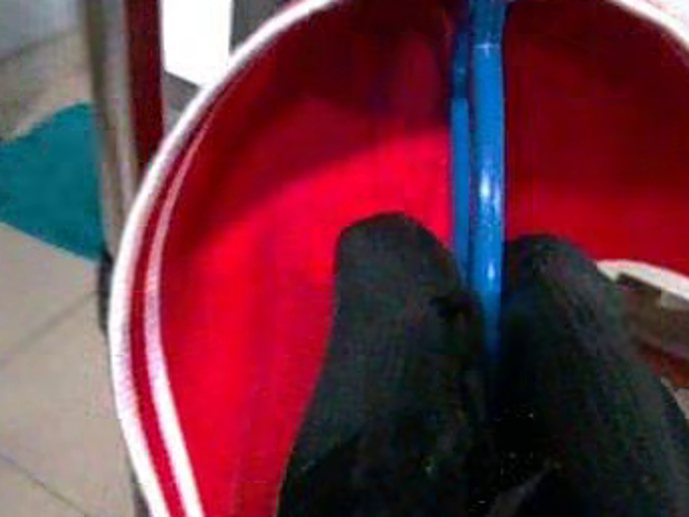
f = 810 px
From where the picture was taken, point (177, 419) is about 0.12 meters away.
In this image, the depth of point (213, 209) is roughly 0.13 meters.
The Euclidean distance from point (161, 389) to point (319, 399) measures 0.06 meters.
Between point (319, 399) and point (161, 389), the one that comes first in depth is point (319, 399).
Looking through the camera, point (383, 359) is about 0.07 meters away.
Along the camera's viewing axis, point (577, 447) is 0.07 meters out.
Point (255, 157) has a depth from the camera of 0.13 meters.
